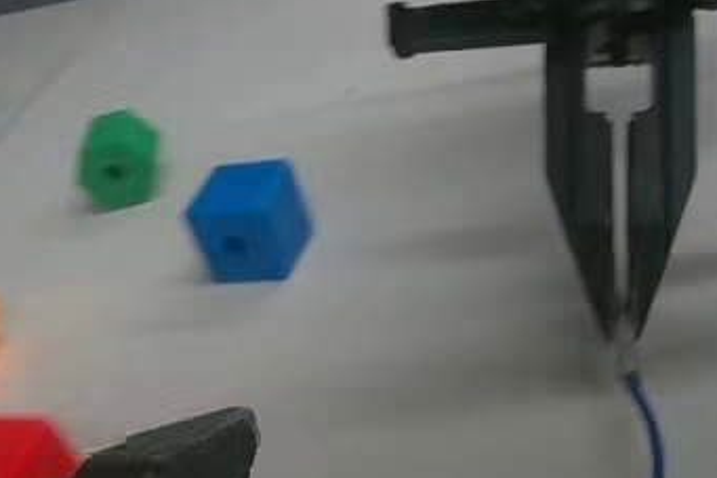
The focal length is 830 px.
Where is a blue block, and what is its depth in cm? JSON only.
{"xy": [249, 222], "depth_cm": 25.6}
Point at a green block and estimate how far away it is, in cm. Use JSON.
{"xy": [118, 152], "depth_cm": 31.8}
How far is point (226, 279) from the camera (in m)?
0.27
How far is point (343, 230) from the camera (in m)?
0.29
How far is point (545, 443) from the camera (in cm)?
19.6
